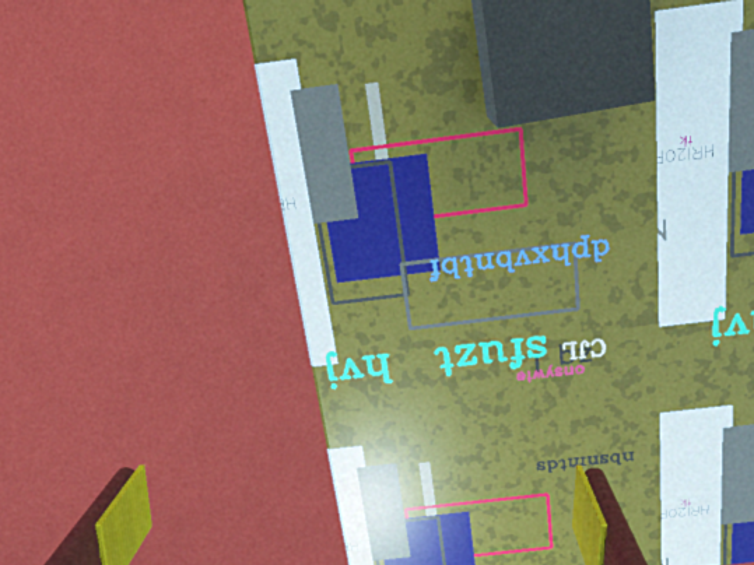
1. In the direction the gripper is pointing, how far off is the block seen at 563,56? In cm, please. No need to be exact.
26 cm
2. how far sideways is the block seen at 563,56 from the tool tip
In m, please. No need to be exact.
0.08 m to the right
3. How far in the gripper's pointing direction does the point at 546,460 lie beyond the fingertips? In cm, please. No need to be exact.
33 cm
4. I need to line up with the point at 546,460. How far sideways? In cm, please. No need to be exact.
9 cm to the right
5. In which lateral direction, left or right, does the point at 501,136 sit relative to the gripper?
right
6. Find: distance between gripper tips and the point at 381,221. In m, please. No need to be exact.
0.33 m
